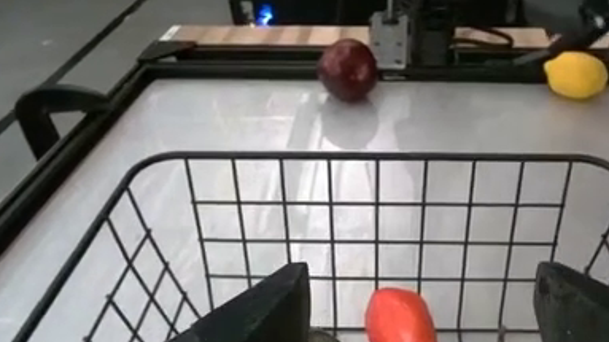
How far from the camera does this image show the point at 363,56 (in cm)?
58.1

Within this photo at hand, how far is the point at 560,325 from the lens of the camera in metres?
0.09

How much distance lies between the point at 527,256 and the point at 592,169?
0.15 meters

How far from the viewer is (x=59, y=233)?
0.46 meters

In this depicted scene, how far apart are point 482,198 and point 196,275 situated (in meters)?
0.25

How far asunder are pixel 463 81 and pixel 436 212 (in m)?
0.25

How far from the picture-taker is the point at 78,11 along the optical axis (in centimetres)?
344.5

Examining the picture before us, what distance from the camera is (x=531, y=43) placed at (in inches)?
27.56

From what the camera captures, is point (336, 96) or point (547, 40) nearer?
point (336, 96)

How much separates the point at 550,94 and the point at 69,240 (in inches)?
20.67

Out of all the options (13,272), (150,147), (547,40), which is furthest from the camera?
(547,40)

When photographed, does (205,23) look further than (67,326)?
Yes

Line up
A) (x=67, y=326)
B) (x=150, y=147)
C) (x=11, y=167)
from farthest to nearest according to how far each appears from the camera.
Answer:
1. (x=11, y=167)
2. (x=150, y=147)
3. (x=67, y=326)

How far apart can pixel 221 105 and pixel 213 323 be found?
56.1 cm

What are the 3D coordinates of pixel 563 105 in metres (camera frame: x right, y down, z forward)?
(0.298, -0.076, 0.561)

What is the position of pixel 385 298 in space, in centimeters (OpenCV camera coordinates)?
(5.2, 8.0, 31.8)

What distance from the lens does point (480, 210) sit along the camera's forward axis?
431 mm

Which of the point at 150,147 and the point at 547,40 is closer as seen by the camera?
the point at 150,147

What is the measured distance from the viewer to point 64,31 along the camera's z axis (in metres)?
3.19

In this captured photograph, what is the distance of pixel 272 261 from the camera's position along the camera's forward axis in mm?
411

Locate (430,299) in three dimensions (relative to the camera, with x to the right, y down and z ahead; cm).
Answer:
(9.1, 9.3, 36.0)

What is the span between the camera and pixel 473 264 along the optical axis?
0.38m

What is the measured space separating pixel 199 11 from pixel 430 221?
3.17m
